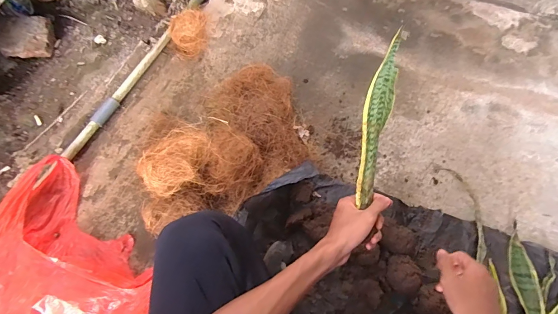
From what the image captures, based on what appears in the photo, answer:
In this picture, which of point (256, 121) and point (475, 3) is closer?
point (256, 121)

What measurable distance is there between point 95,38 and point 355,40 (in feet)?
2.36

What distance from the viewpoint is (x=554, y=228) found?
2.329 feet

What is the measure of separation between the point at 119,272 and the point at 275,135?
40.8cm

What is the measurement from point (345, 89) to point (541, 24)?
65.8 centimetres

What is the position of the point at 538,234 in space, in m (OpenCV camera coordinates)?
(0.539, 0.161, 0.689)

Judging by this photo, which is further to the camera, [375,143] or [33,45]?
[33,45]

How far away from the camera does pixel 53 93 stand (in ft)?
2.79

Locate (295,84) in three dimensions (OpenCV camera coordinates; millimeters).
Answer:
(41, -184, 844)

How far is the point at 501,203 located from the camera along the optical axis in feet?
2.39

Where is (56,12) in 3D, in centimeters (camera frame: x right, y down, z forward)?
(-63.5, -41.1, 94.6)

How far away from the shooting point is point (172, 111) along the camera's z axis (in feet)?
2.64

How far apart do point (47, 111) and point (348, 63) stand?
0.79m

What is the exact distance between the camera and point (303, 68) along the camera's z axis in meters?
0.89

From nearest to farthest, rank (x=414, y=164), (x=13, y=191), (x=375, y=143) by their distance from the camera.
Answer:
(x=375, y=143)
(x=13, y=191)
(x=414, y=164)

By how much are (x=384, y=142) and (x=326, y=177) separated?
0.18m

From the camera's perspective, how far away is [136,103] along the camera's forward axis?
0.83 m

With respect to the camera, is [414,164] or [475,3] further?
[475,3]

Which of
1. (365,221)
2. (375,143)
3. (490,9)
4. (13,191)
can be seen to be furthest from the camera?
(490,9)

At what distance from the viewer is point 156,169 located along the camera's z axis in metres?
0.63

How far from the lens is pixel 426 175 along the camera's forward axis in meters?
0.75

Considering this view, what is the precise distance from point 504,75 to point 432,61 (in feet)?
0.61

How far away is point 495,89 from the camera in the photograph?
86.8cm
